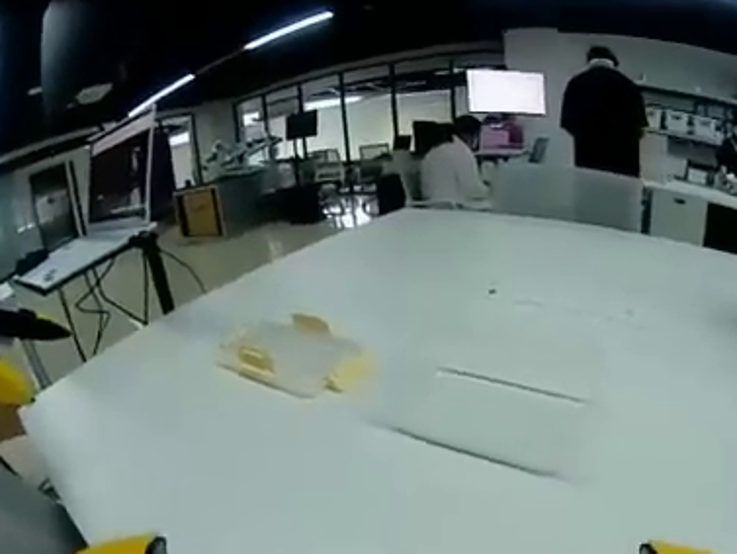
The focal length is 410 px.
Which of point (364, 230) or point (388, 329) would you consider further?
point (364, 230)

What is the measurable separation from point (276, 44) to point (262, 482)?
605.8cm

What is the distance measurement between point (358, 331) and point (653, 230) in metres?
2.632

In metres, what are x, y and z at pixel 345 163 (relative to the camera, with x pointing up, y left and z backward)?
(1.583, 0.335, -5.556)

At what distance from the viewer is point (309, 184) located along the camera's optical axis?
5252 mm

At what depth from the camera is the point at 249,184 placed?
5090mm

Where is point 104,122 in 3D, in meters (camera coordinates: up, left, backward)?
(2.768, 4.374, -5.496)

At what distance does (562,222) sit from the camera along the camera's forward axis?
1.083 metres

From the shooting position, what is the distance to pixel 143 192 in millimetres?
701

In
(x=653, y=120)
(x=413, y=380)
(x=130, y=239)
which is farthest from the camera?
(x=653, y=120)

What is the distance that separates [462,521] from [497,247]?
69.1 cm

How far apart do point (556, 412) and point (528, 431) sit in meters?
0.040

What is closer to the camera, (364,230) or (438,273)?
(438,273)

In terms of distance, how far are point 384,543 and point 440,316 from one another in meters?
0.354

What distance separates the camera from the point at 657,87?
11.634 ft

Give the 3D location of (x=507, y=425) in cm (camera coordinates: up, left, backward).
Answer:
(-12.9, -12.2, -32.9)

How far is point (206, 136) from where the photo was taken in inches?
238.98

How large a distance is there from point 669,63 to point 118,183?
209.14 inches

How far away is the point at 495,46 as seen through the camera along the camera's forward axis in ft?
15.770

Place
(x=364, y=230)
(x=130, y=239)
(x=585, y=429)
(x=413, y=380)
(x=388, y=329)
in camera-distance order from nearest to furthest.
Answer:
(x=585, y=429) → (x=413, y=380) → (x=388, y=329) → (x=130, y=239) → (x=364, y=230)

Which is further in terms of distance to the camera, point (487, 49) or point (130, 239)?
point (487, 49)

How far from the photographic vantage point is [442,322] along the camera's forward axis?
535mm

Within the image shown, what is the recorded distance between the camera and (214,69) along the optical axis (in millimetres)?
5211
